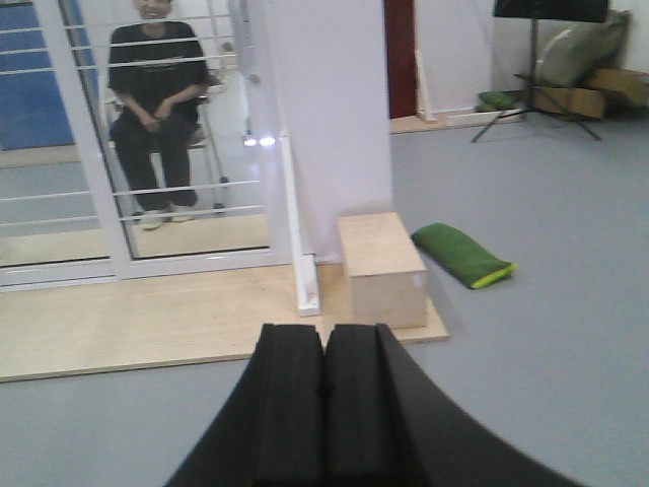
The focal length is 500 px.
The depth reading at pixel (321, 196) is 6.6 ft.
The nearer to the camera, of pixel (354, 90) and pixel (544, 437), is pixel (544, 437).
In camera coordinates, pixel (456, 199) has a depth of 8.8 ft.
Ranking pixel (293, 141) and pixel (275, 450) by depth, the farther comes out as pixel (293, 141).
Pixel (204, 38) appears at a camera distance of 5.7 ft.
